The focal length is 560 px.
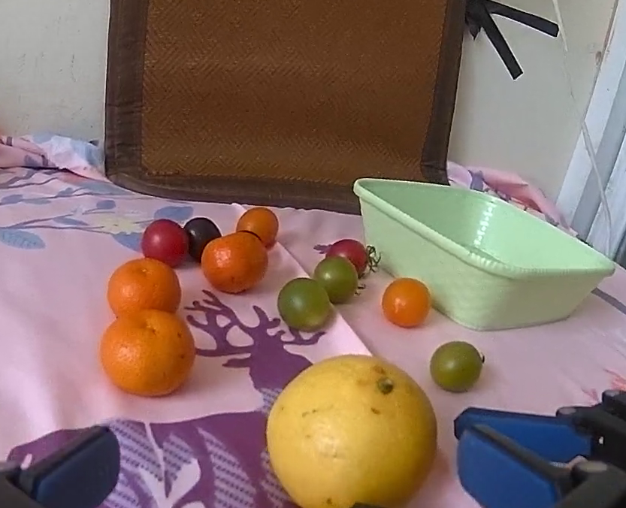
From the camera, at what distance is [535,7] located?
644mm

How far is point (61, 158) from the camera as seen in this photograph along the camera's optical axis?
49.5 cm

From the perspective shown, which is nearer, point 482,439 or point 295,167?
point 482,439

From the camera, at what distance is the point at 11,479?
0.09m

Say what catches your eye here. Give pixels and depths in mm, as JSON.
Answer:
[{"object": "fruit", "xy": [352, 436], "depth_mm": 176}]

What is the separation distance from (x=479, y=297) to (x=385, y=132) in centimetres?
32.6

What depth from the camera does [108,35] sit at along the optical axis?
0.49m

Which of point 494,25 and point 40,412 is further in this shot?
point 494,25

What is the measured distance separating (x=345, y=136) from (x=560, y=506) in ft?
1.83

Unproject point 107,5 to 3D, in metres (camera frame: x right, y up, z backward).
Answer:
(-0.196, 0.246, -0.485)

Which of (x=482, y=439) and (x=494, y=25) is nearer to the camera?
(x=482, y=439)

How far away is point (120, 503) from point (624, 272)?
0.60 m

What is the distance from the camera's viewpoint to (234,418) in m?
0.23

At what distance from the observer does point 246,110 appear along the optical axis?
563 mm

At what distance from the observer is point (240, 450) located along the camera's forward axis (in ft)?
0.70

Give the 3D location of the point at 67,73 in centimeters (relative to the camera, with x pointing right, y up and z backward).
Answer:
(-24.1, 18.4, -50.0)

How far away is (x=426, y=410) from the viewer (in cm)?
19.2

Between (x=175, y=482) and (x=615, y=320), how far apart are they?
402mm
